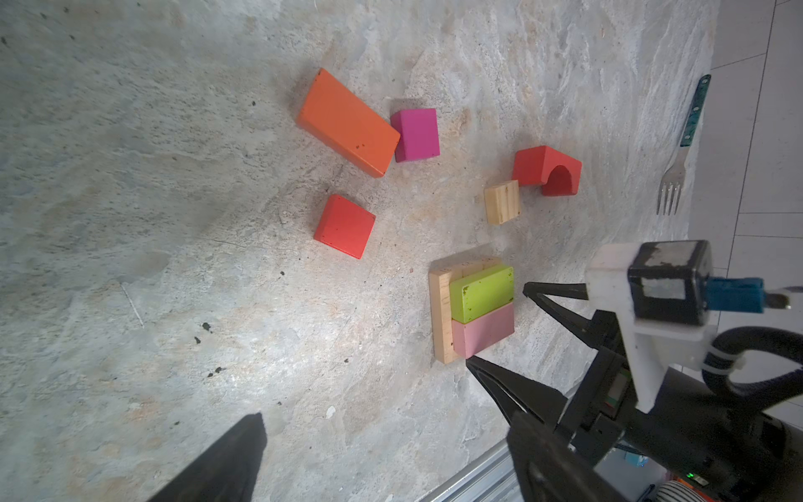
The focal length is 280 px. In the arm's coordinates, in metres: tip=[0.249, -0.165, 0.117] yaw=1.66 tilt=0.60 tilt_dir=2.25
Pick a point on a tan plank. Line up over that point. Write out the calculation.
Tan plank: pixel (441, 317)
Going straight down, the gripper lands at: (302, 327)
Offset right in the image ≈ 0.111 m
Offset up in the image ≈ -0.009 m, after correcting for the viewing angle (in raw pixels, the point is above the landing spot)
Image right, in the arm's axes = (cos(yaw), sin(yaw)) = (cos(1.66), sin(1.66)) = (-0.089, 0.996)
Image up, in the arm's axes = (-sin(yaw), cos(yaw)) = (-0.996, -0.089)
Move = offset right × image right + offset up × image up = 0.111 × (-0.089, 0.996) + (-0.009) × (-0.996, -0.089) = (-0.001, 0.111) m
Target = tip + move = (0.249, -0.165) + (-0.001, 0.111) = (0.248, -0.054) m
Distance to move = √((-0.001)² + 0.111²) = 0.111 m
Lined up before the move (within 0.02 m)? 0.111 ≥ 0.02, so no
